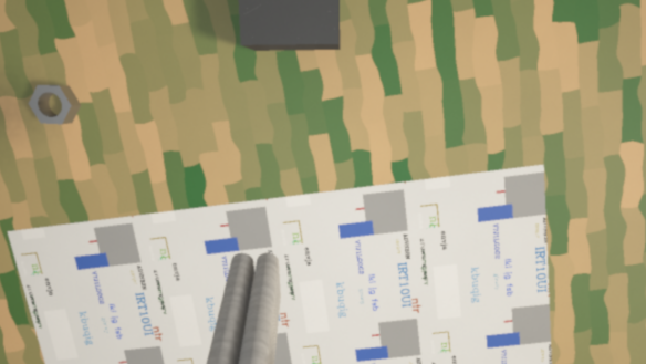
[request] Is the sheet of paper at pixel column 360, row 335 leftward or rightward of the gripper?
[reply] My answer: right.
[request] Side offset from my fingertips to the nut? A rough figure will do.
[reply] 128 mm left or so.
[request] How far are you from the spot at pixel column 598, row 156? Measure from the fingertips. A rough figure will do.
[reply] About 219 mm straight-line.
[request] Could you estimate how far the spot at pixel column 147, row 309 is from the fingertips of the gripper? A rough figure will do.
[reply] About 200 mm from the spot at pixel column 147, row 309.
